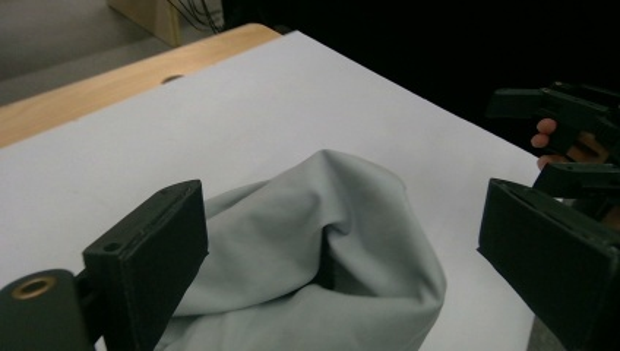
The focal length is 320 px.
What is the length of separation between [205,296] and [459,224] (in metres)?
0.277

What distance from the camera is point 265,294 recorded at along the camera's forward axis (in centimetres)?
20.4

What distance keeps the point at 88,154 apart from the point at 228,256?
23.6 centimetres

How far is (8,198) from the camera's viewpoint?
0.284 metres

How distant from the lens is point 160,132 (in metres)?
0.366

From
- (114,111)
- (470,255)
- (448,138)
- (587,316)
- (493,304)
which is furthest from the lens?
(448,138)

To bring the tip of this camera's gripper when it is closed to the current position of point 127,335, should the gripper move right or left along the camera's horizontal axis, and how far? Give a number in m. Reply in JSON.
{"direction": "left", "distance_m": 0.043}

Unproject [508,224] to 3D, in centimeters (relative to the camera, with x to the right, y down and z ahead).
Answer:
(5.2, 1.3, 8.3)

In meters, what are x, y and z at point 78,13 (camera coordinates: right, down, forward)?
(-1.173, -0.819, 1.591)

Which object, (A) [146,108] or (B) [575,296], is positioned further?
(A) [146,108]

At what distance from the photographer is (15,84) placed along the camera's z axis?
1209mm

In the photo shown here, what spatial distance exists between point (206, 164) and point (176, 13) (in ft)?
4.571

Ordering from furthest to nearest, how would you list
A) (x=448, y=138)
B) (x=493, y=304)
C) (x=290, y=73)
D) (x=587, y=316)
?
1. (x=290, y=73)
2. (x=448, y=138)
3. (x=493, y=304)
4. (x=587, y=316)

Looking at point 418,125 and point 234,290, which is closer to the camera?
point 234,290

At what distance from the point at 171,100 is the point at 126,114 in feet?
0.186

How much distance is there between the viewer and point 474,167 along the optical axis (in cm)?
41.8

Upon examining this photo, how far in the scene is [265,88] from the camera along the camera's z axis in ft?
1.493

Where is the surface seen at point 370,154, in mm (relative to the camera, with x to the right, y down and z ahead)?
(76, -27, 402)

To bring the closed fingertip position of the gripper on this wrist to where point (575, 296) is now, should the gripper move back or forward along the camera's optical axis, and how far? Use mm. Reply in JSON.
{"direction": "back", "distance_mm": 50}

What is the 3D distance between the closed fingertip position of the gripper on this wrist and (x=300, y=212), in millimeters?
80

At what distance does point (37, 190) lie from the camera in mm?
293

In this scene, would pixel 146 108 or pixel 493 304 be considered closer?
pixel 493 304

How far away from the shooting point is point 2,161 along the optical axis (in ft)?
1.005

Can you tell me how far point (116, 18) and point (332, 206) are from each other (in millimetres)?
1944

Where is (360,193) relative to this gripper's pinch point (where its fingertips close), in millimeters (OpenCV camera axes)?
(19, 3, 69)

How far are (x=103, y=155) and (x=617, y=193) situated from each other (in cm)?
42.7

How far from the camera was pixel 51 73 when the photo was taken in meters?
1.280
